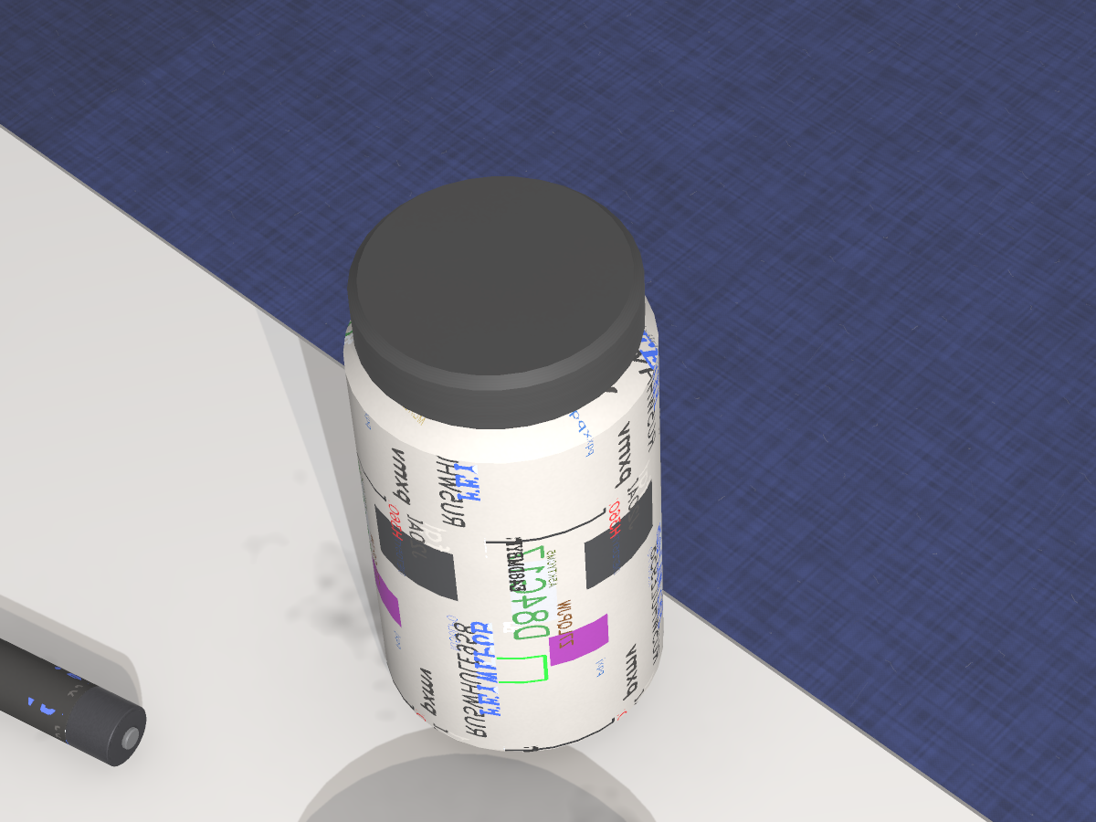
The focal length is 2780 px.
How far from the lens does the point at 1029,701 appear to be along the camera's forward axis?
1.676 m

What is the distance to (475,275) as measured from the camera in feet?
1.753

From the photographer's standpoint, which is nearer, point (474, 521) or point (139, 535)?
point (474, 521)

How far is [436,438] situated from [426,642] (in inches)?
2.64

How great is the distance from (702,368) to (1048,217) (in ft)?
0.920

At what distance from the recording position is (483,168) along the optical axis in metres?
2.004

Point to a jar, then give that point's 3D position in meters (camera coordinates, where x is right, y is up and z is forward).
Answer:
[510, 459], at (-0.007, -0.009, 0.529)

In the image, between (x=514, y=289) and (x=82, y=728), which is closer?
(x=514, y=289)

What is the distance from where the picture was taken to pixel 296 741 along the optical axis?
0.613 meters

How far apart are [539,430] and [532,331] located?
0.77 inches

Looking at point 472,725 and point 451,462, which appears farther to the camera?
point 472,725

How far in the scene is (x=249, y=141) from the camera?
80.05 inches

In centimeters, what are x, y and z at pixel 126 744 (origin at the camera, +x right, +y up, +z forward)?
(-9.2, -7.3, 60.5)

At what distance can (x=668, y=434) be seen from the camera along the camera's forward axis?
6.002ft

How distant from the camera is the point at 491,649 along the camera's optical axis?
0.574 metres

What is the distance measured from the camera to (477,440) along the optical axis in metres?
0.529

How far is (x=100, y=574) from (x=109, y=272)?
98 millimetres

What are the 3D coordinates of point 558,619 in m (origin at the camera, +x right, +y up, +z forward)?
(0.002, -0.043, 0.568)
